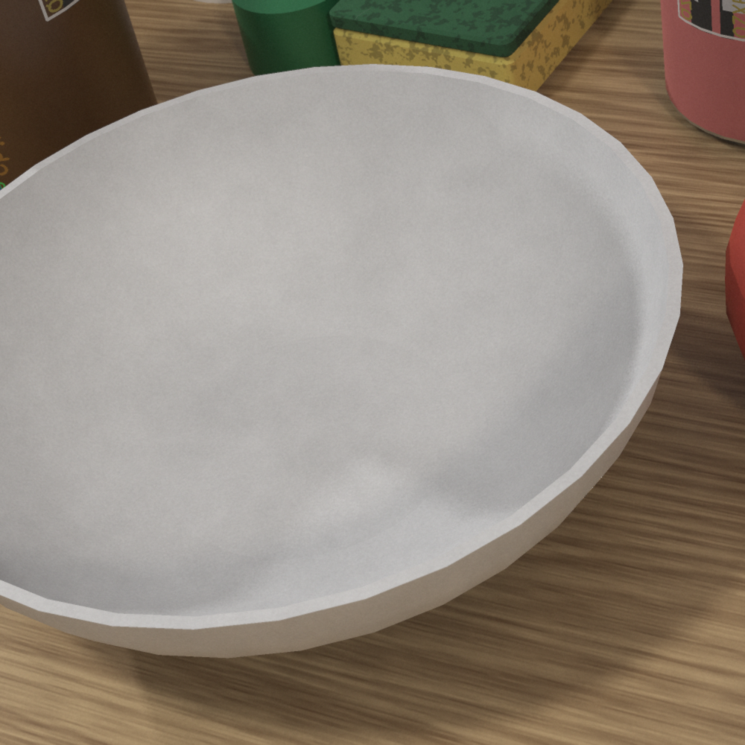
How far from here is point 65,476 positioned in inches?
15.39

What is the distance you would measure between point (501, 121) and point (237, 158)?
7.6cm

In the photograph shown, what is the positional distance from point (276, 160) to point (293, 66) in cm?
8.9

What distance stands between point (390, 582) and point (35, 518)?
0.380ft

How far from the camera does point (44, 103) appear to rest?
0.444 m

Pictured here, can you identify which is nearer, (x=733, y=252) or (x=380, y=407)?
(x=733, y=252)

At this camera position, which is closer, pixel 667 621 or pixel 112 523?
pixel 667 621

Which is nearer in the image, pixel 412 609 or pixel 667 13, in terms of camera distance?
pixel 412 609

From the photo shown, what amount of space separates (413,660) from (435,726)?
0.060 feet

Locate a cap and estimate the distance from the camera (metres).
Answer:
(287, 34), 0.508 metres

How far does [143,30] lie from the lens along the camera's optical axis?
1.860 ft

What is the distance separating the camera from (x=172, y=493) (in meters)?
0.390

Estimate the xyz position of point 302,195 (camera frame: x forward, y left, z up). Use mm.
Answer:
(437, 20, 49)

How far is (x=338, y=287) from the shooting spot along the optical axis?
1.414 feet

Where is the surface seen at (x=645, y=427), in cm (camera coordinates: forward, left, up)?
(38.3, -6.7, -1.3)

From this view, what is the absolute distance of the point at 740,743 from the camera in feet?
1.037

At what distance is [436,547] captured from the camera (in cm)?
35.9

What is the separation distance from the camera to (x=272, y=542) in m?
0.372
